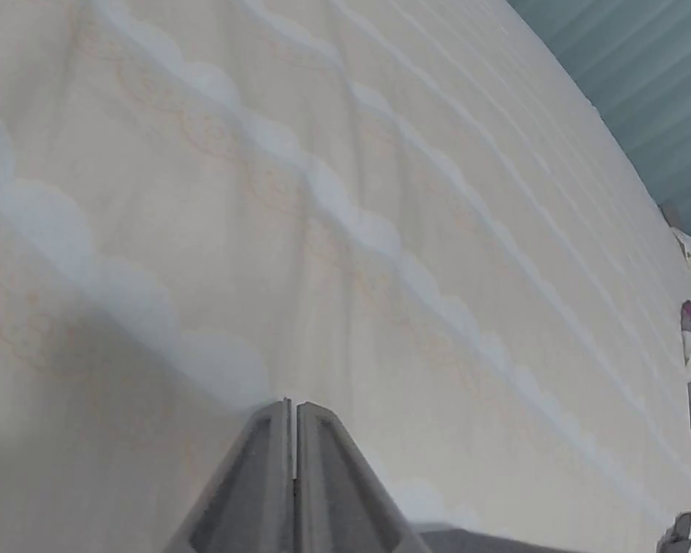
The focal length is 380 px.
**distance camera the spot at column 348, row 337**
Estimated at 12 cm.

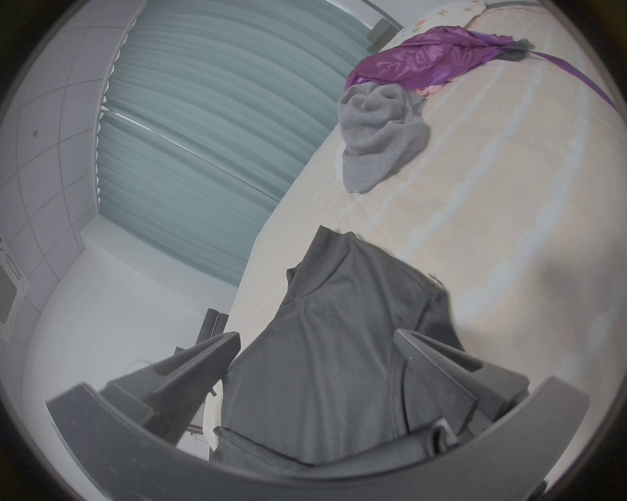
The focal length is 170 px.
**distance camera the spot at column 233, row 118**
Estimated at 107 cm.

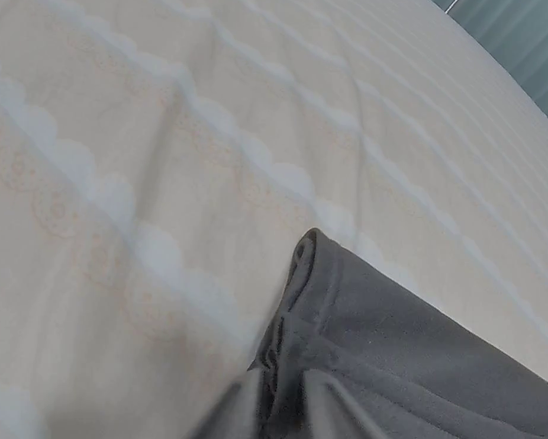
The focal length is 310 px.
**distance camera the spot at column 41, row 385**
Estimated at 8 cm.

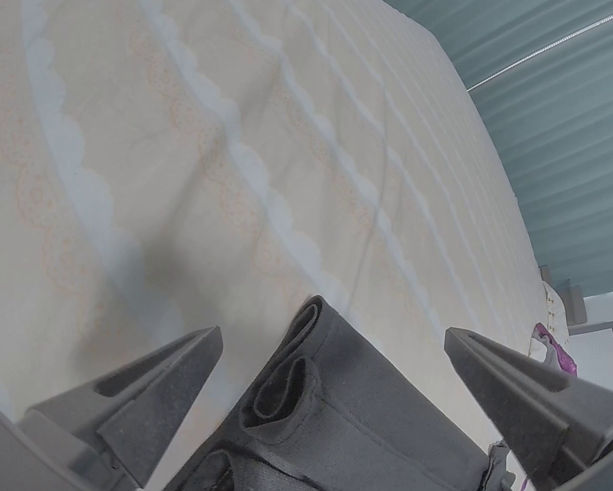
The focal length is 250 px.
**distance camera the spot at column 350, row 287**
Estimated at 16 cm.

